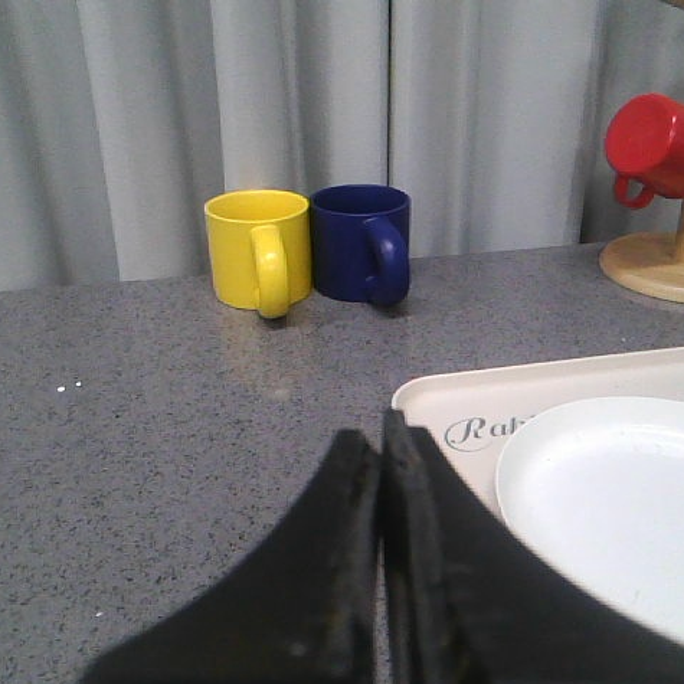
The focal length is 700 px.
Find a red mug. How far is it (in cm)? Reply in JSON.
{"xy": [667, 144], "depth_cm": 53.3}
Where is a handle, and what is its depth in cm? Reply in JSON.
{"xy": [267, 238], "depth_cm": 55.8}
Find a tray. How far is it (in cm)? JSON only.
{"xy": [471, 411], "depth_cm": 46.3}
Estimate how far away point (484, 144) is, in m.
0.674
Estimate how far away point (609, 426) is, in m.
0.431
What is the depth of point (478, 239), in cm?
71.9
